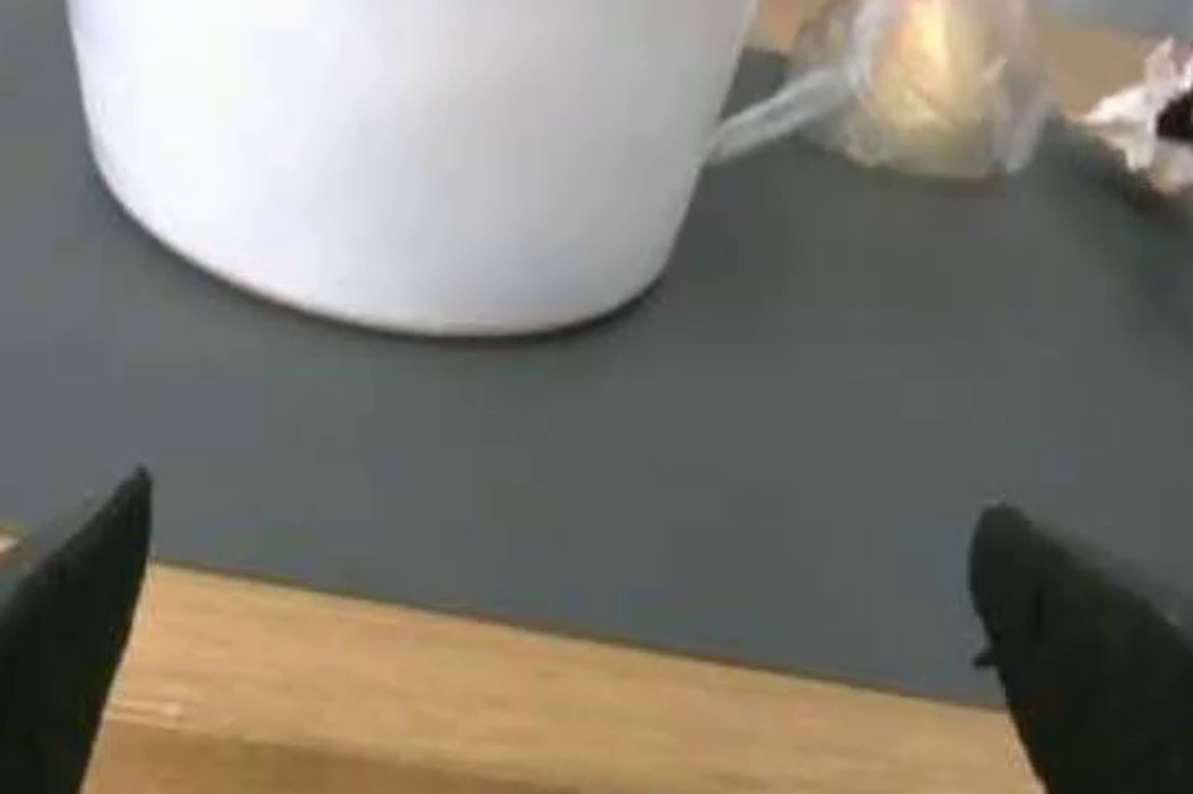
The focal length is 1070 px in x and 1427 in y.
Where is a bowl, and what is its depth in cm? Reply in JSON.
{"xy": [411, 29], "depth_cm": 24.3}
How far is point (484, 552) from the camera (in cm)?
24.2
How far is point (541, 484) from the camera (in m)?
0.262
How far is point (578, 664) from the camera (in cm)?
22.4
